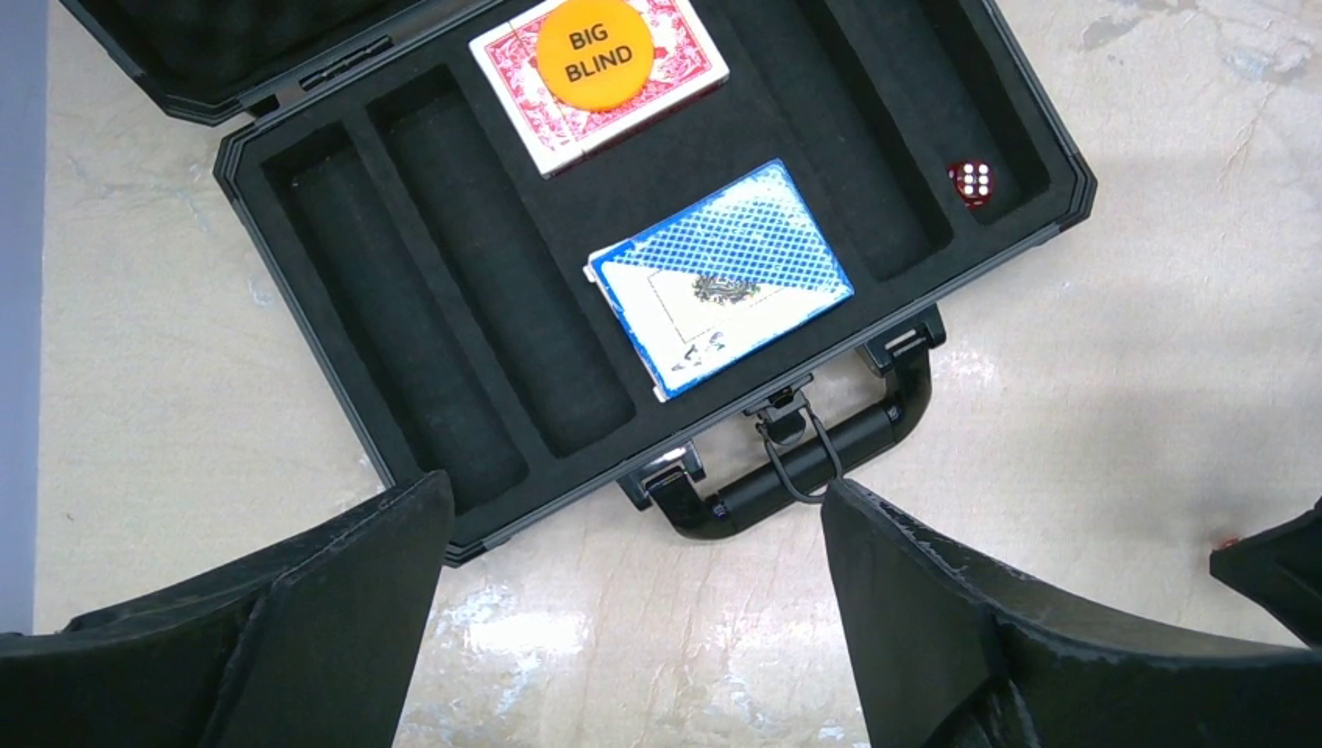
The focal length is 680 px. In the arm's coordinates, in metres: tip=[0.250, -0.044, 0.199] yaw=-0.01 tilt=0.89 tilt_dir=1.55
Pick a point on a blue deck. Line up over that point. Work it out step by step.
Blue deck: pixel (719, 278)
Spot straight below the gripper: (647, 453)
Error right in the picture ≈ 0.028 m
Error up in the picture ≈ 0.072 m
Picture right, in the arm's axes = (cos(yaw), sin(yaw)) = (cos(-0.01), sin(-0.01)) = (1.000, -0.010)
Picture up, in the arm's axes = (-sin(yaw), cos(yaw)) = (0.010, 1.000)
Move = error right * picture right + error up * picture up = 0.028 * (1.000, -0.010) + 0.072 * (0.010, 1.000) = (0.029, 0.072) m
Goal = tip + move = (0.250, -0.044) + (0.029, 0.072) = (0.279, 0.028) m
Distance to move = sqrt(0.029^2 + 0.072^2) = 0.078 m
Lined up before moving (within 0.02 m)? 0.078 >= 0.02, so no
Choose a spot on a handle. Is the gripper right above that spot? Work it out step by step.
Handle: pixel (811, 468)
Spot straight below the gripper: (647, 453)
Error right in the picture ≈ 0.076 m
Error up in the picture ≈ -0.008 m
Picture right, in the arm's axes = (cos(yaw), sin(yaw)) = (cos(-0.01), sin(-0.01)) = (1.000, -0.010)
Picture up, in the arm's axes = (-sin(yaw), cos(yaw)) = (0.010, 1.000)
Move = error right * picture right + error up * picture up = 0.076 * (1.000, -0.010) + (-0.008) * (0.010, 1.000) = (0.076, -0.009) m
Goal = tip + move = (0.250, -0.044) + (0.076, -0.009) = (0.326, -0.053) m
Distance to move = sqrt(0.076^2 + (-0.009)^2) = 0.077 m
Lined up (within 0.02 m)? 0.077 >= 0.02, so no
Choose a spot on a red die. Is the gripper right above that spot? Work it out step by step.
Red die: pixel (970, 181)
Spot straight below the gripper: (647, 453)
Error right in the picture ≈ 0.142 m
Error up in the picture ≈ 0.120 m
Picture right, in the arm's axes = (cos(yaw), sin(yaw)) = (cos(-0.01), sin(-0.01)) = (1.000, -0.010)
Picture up, in the arm's axes = (-sin(yaw), cos(yaw)) = (0.010, 1.000)
Move = error right * picture right + error up * picture up = 0.142 * (1.000, -0.010) + 0.120 * (0.010, 1.000) = (0.143, 0.119) m
Goal = tip + move = (0.250, -0.044) + (0.143, 0.119) = (0.393, 0.075) m
Distance to move = sqrt(0.143^2 + 0.119^2) = 0.186 m
Lined up (within 0.02 m)? 0.186 >= 0.02, so no
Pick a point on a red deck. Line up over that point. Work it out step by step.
Red deck: pixel (538, 133)
Spot straight below the gripper: (647, 453)
Error right in the picture ≈ -0.047 m
Error up in the picture ≈ 0.134 m
Picture right, in the arm's axes = (cos(yaw), sin(yaw)) = (cos(-0.01), sin(-0.01)) = (1.000, -0.010)
Picture up, in the arm's axes = (-sin(yaw), cos(yaw)) = (0.010, 1.000)
Move = error right * picture right + error up * picture up = -0.047 * (1.000, -0.010) + 0.134 * (0.010, 1.000) = (-0.046, 0.134) m
Goal = tip + move = (0.250, -0.044) + (-0.046, 0.134) = (0.204, 0.090) m
Distance to move = sqrt((-0.046)^2 + 0.134^2) = 0.142 m
Lined up before moving (within 0.02 m)? 0.142 >= 0.02, so no
